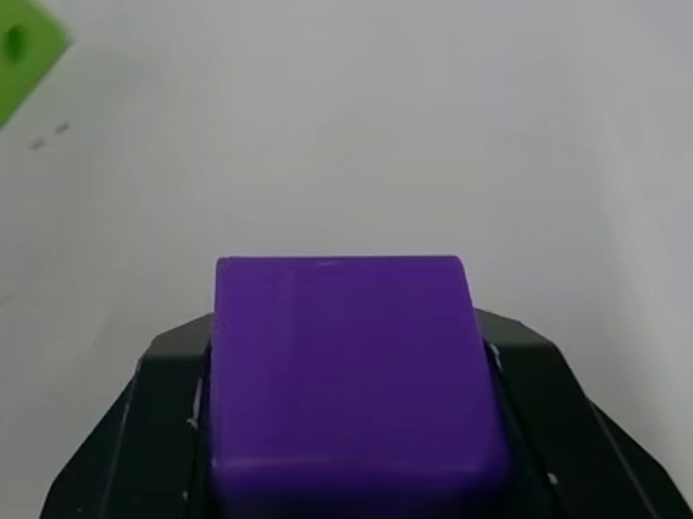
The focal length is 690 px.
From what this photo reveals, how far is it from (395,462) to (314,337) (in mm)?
16

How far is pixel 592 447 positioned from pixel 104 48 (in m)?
0.131

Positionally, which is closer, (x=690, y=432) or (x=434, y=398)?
(x=434, y=398)

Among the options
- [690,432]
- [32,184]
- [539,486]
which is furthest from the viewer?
[32,184]

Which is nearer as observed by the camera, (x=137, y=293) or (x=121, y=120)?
(x=137, y=293)

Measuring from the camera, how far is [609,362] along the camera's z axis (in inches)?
4.04

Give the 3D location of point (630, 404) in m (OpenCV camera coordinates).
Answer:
(0.038, 0.020, 0.098)

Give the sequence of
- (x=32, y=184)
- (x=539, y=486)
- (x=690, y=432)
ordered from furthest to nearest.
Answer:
(x=32, y=184)
(x=690, y=432)
(x=539, y=486)

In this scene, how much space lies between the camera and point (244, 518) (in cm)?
6.6

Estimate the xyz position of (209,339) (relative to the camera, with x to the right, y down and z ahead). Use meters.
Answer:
(-0.016, 0.009, 0.078)

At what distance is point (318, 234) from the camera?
11.5 cm

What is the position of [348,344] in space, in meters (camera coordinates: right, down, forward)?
(0.000, 0.009, 0.072)

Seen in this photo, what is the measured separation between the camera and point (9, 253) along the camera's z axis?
0.368ft

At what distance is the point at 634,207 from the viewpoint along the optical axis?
122 mm

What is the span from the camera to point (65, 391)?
0.311ft

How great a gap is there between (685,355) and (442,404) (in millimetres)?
53

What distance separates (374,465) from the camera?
2.51 inches

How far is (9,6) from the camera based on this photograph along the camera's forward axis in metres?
0.129

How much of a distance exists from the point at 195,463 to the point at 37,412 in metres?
0.044

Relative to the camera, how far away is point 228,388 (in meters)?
0.067

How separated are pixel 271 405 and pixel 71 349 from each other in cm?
4.8

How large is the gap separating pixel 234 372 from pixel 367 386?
1.3cm

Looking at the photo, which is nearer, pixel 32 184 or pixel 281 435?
pixel 281 435
